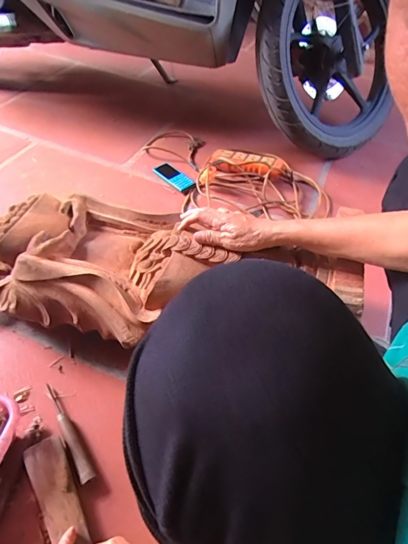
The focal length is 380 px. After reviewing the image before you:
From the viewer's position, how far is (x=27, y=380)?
0.637 meters

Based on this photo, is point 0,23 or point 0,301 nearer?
point 0,301

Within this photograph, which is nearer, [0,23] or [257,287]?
[257,287]

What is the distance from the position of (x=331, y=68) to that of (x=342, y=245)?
77.7 centimetres

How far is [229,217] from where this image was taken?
57.5 centimetres

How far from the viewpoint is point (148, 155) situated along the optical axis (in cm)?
109.6

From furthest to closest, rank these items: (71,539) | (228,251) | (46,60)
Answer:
(46,60) > (228,251) > (71,539)

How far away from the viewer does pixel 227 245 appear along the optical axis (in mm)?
564

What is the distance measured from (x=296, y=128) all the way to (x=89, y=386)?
2.778 ft

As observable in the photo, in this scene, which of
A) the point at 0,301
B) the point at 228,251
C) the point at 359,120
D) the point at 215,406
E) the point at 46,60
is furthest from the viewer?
the point at 46,60

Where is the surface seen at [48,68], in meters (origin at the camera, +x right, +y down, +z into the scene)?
(-0.581, -0.760, 1.409)

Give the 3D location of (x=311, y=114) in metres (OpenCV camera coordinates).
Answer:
(0.306, -0.447, 1.051)

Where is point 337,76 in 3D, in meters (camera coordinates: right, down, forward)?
(0.377, -0.550, 1.043)

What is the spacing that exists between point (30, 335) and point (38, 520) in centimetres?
28.8

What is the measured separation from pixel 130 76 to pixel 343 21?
2.705ft

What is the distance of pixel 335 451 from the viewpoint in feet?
0.471

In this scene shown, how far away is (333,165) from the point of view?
42.94 inches

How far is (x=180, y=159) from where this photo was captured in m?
1.096

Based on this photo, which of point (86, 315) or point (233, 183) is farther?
point (233, 183)

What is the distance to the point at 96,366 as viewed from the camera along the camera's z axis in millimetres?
660

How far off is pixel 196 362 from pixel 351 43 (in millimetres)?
1140

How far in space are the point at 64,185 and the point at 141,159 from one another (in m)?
0.237

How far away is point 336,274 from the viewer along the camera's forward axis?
54.0 centimetres
